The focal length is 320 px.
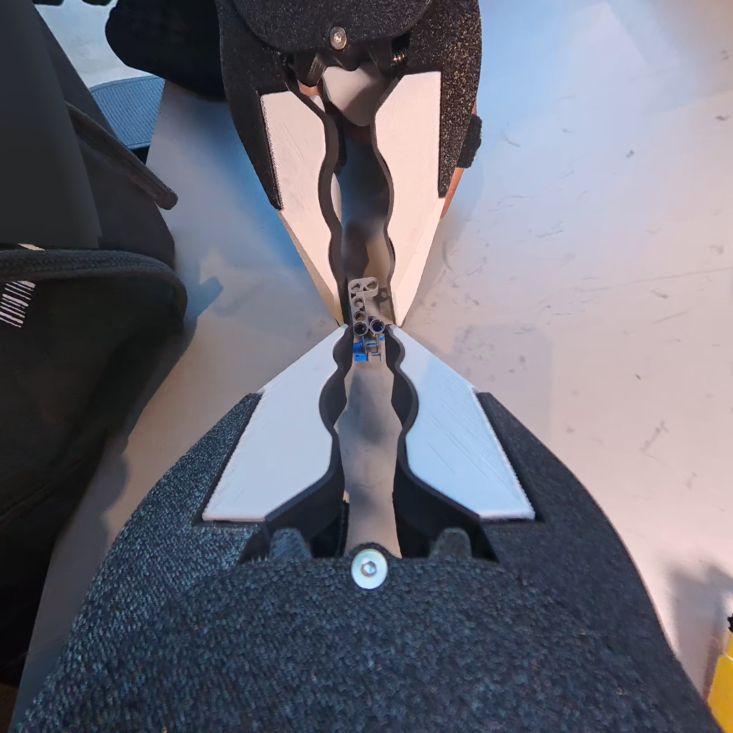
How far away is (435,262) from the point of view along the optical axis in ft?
0.602

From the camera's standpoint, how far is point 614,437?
150 millimetres

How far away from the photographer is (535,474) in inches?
2.80

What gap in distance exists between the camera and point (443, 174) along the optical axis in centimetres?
12.6

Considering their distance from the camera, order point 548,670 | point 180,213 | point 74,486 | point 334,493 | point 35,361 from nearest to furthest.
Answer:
point 548,670, point 334,493, point 35,361, point 74,486, point 180,213

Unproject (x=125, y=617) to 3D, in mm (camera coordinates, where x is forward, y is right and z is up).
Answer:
(51, -37, -38)

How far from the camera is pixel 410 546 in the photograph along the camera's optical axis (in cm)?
15.5

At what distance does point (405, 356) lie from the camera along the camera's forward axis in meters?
0.112

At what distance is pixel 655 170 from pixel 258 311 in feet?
0.783

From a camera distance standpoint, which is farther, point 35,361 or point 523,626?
point 35,361

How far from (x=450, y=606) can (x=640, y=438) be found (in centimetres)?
15.3

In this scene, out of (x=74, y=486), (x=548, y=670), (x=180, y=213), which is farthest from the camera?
(x=180, y=213)

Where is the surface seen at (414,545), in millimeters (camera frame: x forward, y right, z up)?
(155, 23, -85)

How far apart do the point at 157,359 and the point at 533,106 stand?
279 mm

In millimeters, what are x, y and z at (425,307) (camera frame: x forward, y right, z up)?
(179, 34, 33)

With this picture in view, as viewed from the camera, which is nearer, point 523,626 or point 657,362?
point 523,626

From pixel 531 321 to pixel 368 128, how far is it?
13.7cm

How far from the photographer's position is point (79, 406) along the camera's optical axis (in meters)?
0.168

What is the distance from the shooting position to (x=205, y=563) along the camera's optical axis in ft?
0.187

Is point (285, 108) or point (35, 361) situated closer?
point (285, 108)

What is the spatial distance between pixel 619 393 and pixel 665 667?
13.9 centimetres

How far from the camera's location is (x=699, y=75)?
0.179m

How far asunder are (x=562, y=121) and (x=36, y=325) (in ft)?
0.966
